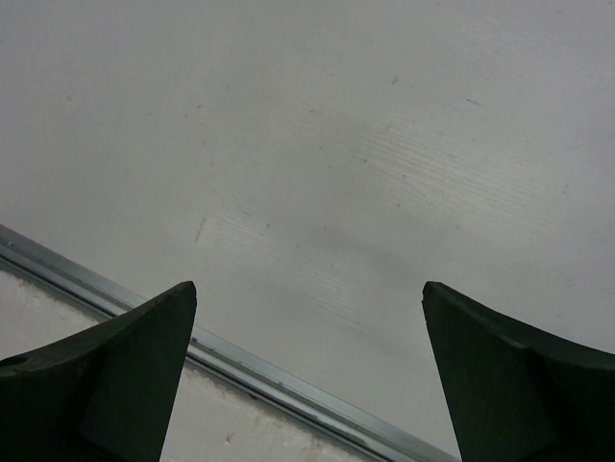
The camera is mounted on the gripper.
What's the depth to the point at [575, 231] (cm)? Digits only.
29
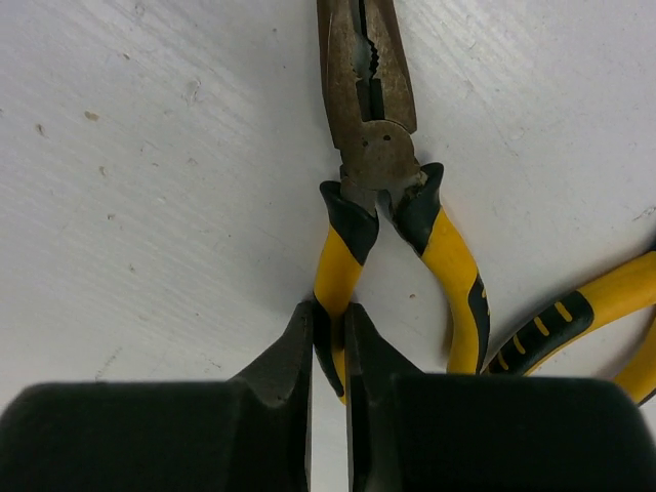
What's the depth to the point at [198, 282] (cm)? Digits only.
14
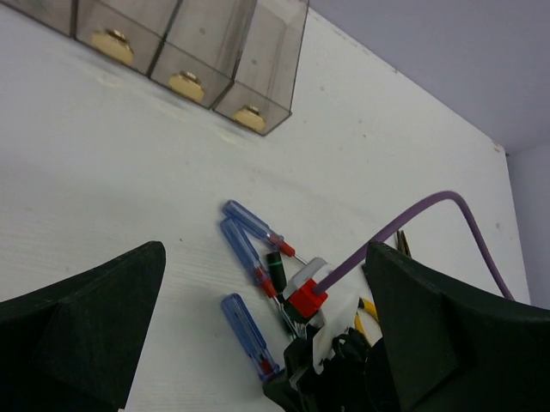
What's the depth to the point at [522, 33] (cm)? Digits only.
59
